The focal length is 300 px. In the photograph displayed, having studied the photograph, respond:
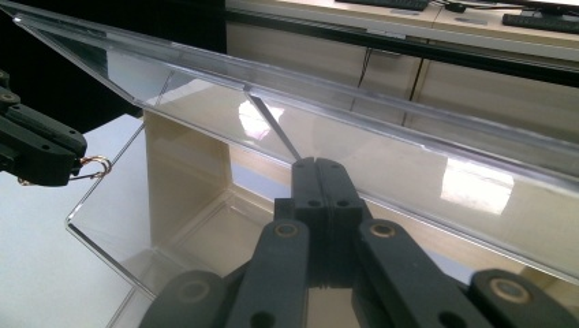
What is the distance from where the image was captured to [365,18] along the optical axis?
1.34 m

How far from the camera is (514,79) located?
121.4cm

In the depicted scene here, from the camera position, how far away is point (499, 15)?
53.52 inches

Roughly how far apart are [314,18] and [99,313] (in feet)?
4.80

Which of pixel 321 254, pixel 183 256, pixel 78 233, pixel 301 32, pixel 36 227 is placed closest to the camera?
pixel 321 254

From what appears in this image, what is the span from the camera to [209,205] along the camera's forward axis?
289mm

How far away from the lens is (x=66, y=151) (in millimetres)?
157

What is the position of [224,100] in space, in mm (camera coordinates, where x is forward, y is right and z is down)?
(117, -25, -25)

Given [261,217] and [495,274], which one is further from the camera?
[261,217]

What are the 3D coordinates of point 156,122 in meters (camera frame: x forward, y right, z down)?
(0.210, -0.094, -0.029)

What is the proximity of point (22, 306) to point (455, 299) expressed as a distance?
18.10 inches

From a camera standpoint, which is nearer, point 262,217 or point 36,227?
point 262,217

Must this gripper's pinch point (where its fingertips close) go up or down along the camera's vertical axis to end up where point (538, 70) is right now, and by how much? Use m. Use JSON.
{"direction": "up", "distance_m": 0.272}

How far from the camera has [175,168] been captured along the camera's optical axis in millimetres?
241

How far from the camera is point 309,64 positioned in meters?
1.61

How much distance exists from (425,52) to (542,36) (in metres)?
0.57

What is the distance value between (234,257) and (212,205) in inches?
2.49

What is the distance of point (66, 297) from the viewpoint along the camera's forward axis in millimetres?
346

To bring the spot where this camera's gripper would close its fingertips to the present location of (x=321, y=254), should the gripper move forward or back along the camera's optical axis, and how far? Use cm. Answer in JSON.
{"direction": "back", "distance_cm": 2.9}

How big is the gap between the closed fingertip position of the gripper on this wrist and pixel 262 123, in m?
0.03

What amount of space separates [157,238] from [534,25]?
1.60m

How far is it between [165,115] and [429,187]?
16.5 centimetres

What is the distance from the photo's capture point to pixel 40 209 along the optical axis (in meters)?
0.45

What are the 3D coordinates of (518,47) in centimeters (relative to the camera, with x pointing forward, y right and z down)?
(114.1, 88.8, -45.1)

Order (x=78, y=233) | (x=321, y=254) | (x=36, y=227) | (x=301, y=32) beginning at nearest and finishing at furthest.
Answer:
(x=321, y=254) → (x=78, y=233) → (x=36, y=227) → (x=301, y=32)

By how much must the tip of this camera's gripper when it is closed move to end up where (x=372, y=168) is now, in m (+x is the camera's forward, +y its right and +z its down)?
(0.001, 0.023, -0.005)

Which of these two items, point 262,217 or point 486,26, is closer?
point 262,217
